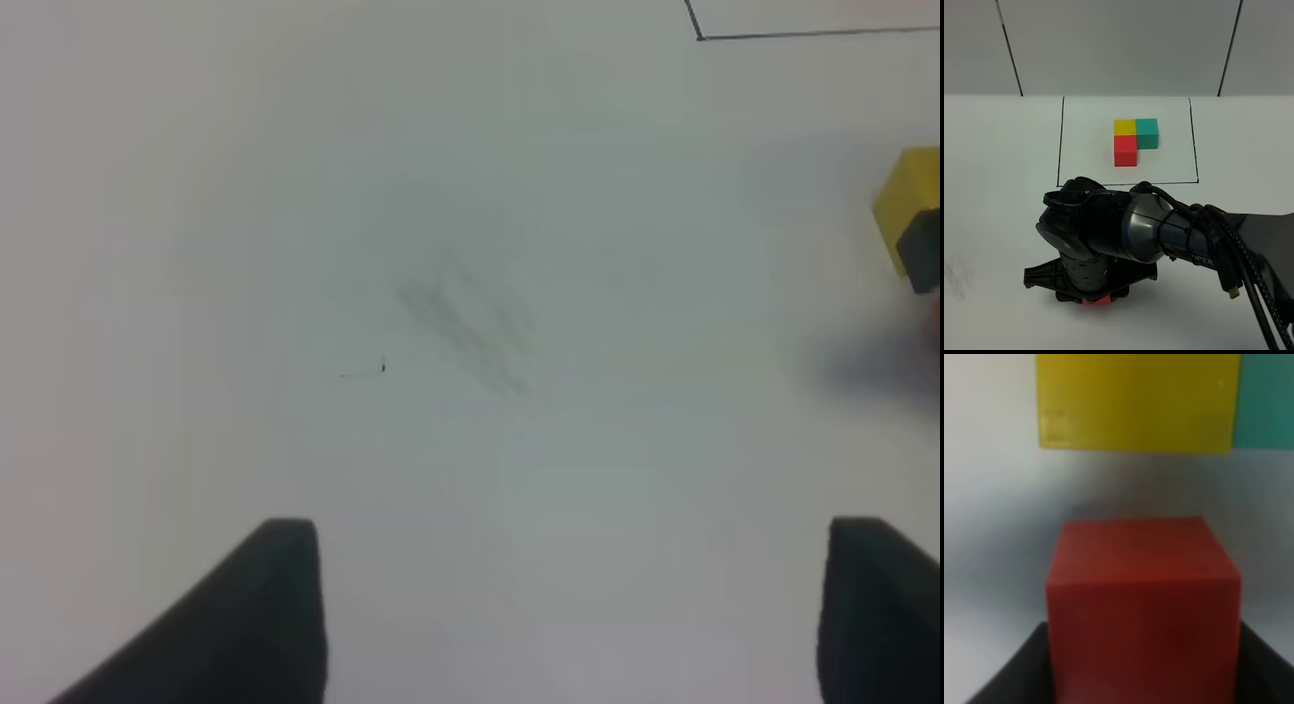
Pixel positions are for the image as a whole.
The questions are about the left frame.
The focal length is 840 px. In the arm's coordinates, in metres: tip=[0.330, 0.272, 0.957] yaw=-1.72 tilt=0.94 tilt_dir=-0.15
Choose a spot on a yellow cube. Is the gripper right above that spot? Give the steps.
Yellow cube: pixel (935, 189)
Spot straight below the gripper: (545, 692)
Gap right in the image ≈ 0.158 m
Gap up in the image ≈ 0.179 m
Image right, in the arm's axes = (cos(yaw), sin(yaw)) = (cos(-1.72), sin(-1.72)) = (-0.149, -0.989)
Image up, in the arm's axes = (-sin(yaw), cos(yaw)) = (0.989, -0.149)
Move = gap right × image right + gap up × image up = 0.158 × (-0.149, -0.989) + 0.179 × (0.989, -0.149) = (0.153, -0.183) m
Goal = tip + move = (0.330, 0.272) + (0.153, -0.183) = (0.483, 0.089) m
Distance to move = √(0.153² + (-0.183)²) = 0.239 m
Lined up (within 0.02 m)? 0.239 ≥ 0.02, so no
